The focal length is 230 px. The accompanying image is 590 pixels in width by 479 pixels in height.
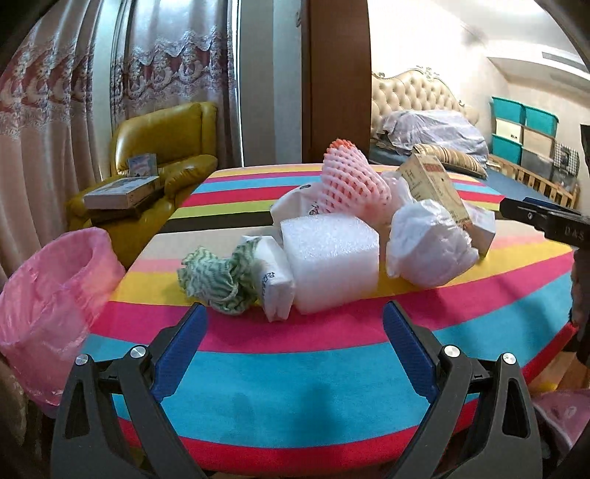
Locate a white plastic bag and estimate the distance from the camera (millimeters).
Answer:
(428, 251), 151 millimeters

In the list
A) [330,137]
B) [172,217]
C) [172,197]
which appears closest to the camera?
[172,217]

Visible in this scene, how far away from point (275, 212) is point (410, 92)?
2.392m

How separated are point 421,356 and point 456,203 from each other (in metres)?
0.203

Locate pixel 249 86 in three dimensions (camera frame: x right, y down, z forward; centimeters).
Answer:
(-32.4, -107.9, 127.2)

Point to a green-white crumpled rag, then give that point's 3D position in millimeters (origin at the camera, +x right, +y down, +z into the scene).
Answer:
[218, 280], at (-54, 26, 147)

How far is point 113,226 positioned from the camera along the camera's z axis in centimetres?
78.5

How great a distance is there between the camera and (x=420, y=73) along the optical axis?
1628 millimetres

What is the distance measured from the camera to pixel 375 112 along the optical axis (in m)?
1.756

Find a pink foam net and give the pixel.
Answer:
(350, 181)

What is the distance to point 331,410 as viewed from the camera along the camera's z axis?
10.1 centimetres

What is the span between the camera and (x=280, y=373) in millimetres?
123

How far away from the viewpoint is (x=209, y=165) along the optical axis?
1.029m

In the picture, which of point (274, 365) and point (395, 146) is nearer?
point (274, 365)

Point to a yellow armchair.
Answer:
(162, 162)

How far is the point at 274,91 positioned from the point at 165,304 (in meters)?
1.591

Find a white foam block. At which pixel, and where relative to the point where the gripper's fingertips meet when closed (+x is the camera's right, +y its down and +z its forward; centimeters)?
(332, 258), offset (2.3, -2.5, 1.5)

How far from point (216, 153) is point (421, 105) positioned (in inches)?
81.15

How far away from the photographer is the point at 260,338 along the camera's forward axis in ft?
0.479

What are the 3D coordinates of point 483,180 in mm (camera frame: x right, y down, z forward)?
(1274, -424, 1113)

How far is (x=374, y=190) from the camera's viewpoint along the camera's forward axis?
188 mm

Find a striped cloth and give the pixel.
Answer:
(295,369)

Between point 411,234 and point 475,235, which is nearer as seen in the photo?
point 411,234
